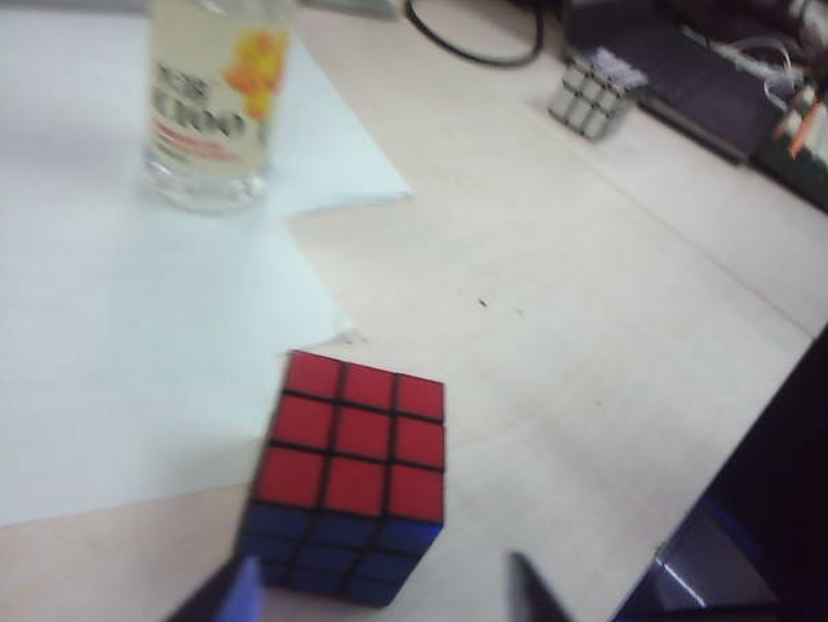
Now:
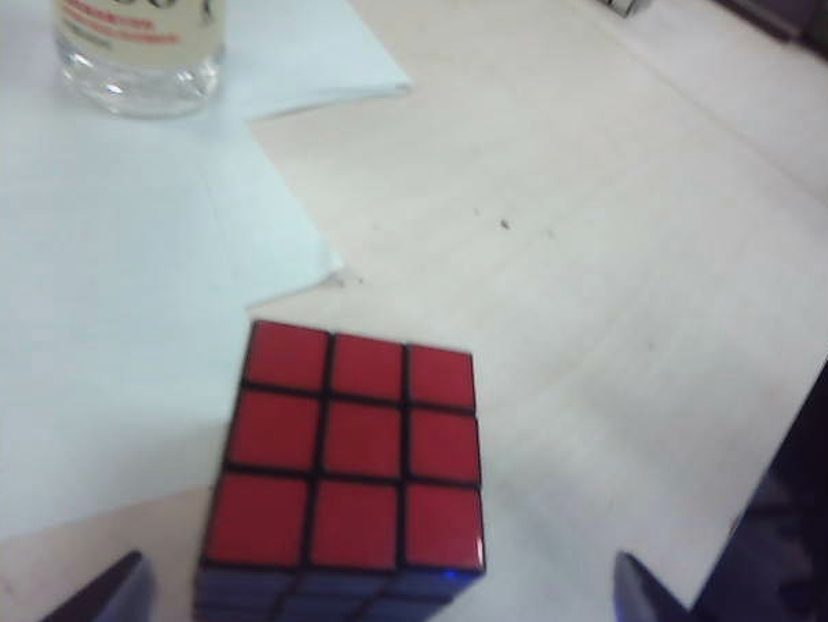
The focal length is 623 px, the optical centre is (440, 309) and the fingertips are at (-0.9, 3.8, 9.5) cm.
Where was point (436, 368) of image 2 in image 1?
[416, 391]
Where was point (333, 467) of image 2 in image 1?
[341, 449]
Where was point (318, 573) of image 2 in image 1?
[329, 514]
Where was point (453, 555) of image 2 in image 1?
[421, 512]
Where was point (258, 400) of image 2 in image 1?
[293, 402]
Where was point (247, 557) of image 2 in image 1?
[282, 498]
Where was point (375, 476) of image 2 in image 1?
[370, 457]
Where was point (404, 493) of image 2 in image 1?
[389, 470]
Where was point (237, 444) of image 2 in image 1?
[278, 429]
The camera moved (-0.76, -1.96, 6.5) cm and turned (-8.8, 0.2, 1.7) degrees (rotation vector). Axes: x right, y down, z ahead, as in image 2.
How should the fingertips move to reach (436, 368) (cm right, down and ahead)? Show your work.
Same point in image 1: (416, 391)
Lens distortion: small
With the camera's turn undone = (416, 391) rotated by (8.8, -0.2, -1.7) degrees = (415, 296)
Shift in y = 296 - 368 = -72 px
Pixels from centre = 296 - 309 = -13 px
Depth = (focal length * move down - pixels from centre * move ahead) / shift = (623 * (-1.96) - (-13) * 6.5) / (-72) = (-1221.08 - (-84.5)) / (-72) = -1136.58 / (-72) = 15.8 cm
Right of the camera = (x - centre x) * depth / focal length = (436 - 440) * 15.8 / 623 = -0.1 cm
Down from the camera = (y - centre y) * depth / focal length = (368 - 309) * 15.8 / 623 = 1.5 cm
Offset = (right, down, depth) - fingertips = (-0.1, 1.5, 15.8) - (-0.9, 3.8, 9.5) = (0.8, -2.3, 6.3) cm
Between the fingers? no
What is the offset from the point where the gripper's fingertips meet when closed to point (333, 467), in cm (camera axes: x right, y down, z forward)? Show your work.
Same point in image 1: (341, 449)
Lens distortion: small
With the camera's turn undone = (341, 449) rotated by (8.8, -0.2, -1.7) degrees = (344, 354)
Shift in y = 354 - 467 = -113 px
Pixels from centre = 354 - 309 = 45 px
Depth = (focal length * move down - pixels from centre * move ahead) / shift = (623 * (-1.96) - 45 * 6.5) / (-113) = (-1221.08 - 292.5) / (-113) = -1513.58 / (-113) = 13.4 cm
Right of the camera = (x - centre x) * depth / focal length = (333 - 440) * 13.4 / 623 = -2.3 cm
Down from the camera = (y - centre y) * depth / focal length = (467 - 309) * 13.4 / 623 = 3.4 cm
Offset = (right, down, depth) - fingertips = (-2.3, 3.4, 13.4) - (-0.9, 3.8, 9.5) = (-1.4, -0.4, 3.9) cm
Between the fingers? no
